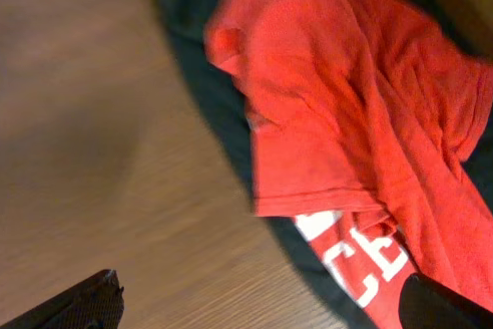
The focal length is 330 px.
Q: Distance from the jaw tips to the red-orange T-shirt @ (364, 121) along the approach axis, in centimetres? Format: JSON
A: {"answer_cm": 21.2}
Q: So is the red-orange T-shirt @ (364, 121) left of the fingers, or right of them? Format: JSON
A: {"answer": "right"}
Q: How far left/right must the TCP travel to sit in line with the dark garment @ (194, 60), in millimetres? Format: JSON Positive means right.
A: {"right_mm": -64}
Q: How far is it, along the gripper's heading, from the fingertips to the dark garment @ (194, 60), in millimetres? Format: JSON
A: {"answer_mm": 249}
